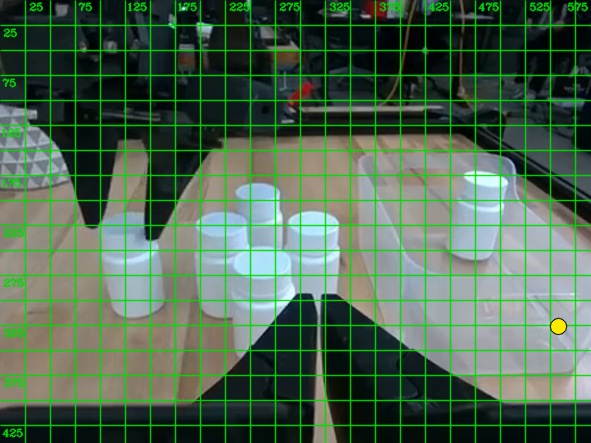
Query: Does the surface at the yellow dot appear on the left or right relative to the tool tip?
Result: Right
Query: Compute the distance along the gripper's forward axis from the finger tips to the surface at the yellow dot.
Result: 13.1 centimetres
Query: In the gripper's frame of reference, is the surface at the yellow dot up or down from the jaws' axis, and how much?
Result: Down 8.2 centimetres
